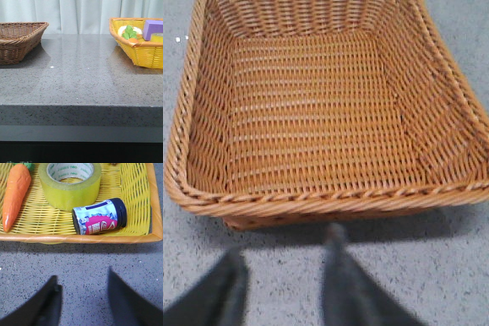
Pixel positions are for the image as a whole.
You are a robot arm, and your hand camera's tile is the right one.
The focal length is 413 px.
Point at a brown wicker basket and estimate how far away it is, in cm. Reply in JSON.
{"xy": [334, 110], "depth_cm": 41.3}
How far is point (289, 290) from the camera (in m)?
0.30
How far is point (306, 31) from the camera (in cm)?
51.2
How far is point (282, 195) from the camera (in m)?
0.27
